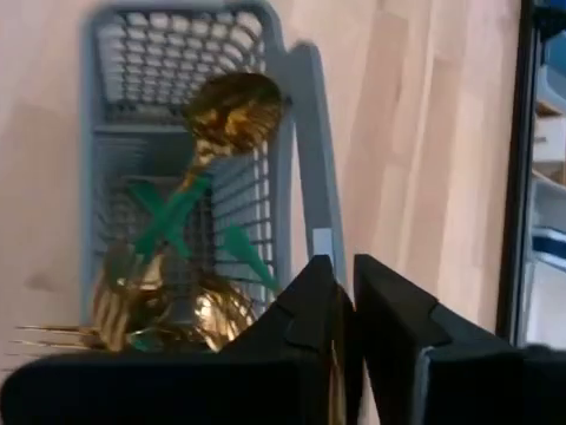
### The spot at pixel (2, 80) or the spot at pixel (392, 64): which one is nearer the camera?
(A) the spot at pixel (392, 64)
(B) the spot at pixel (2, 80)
B

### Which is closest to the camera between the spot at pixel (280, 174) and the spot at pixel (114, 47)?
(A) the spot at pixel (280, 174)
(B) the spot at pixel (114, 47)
A

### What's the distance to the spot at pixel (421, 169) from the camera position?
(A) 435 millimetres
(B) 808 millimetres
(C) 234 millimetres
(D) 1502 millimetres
A

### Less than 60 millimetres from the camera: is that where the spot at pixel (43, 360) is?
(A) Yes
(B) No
A

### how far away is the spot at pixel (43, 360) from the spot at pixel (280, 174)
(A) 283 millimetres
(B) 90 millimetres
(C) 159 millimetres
C

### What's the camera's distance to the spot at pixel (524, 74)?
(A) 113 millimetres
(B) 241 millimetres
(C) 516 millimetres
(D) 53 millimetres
C

